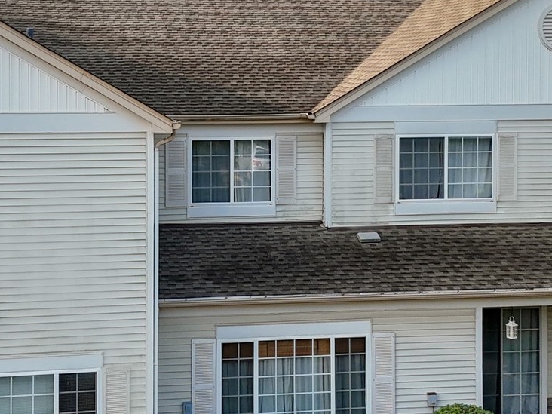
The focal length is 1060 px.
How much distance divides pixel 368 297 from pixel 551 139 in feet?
15.5

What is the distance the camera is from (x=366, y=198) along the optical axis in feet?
58.8

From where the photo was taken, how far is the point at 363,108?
17.9 metres

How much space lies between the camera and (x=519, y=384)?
18.3m

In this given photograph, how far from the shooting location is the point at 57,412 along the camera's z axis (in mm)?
14162

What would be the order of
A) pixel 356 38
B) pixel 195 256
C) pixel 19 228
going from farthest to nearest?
pixel 356 38 > pixel 195 256 > pixel 19 228

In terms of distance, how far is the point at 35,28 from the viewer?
20.2 metres

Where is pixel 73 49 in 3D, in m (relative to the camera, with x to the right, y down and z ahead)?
(-3.67, -2.87, 19.80)

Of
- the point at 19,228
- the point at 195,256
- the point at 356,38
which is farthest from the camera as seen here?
the point at 356,38

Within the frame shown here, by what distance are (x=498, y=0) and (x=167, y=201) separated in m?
6.50

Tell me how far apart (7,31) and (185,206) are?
17.2 ft

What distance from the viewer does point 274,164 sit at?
1829 centimetres

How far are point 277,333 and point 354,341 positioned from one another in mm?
1192

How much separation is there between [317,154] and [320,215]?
1066 millimetres

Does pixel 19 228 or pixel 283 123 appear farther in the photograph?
pixel 283 123

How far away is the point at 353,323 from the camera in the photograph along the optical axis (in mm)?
16152

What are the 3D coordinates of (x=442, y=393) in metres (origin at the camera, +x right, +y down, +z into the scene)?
(2.58, 2.90, 16.28)

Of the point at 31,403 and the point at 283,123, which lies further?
the point at 283,123

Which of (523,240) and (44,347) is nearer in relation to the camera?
(44,347)

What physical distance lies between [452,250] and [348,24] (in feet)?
19.8

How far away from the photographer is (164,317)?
15.9m

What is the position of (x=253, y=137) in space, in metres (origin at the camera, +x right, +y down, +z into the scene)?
(-0.39, -1.19, 18.30)

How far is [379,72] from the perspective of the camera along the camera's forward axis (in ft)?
58.0
